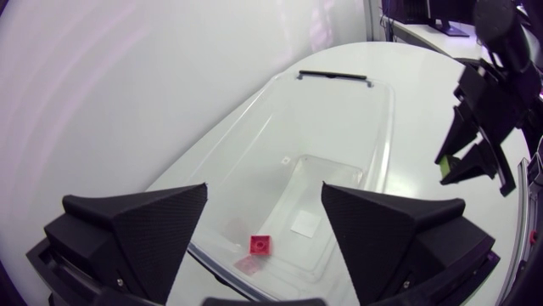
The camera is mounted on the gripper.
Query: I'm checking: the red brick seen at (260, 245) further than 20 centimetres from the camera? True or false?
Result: true
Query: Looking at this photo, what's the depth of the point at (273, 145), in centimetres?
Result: 32.7 centimetres
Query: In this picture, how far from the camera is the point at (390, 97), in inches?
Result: 7.6 inches
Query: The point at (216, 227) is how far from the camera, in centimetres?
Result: 23.2 centimetres
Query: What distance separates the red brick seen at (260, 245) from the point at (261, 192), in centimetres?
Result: 8.8 centimetres
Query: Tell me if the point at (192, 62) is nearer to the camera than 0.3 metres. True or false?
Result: false
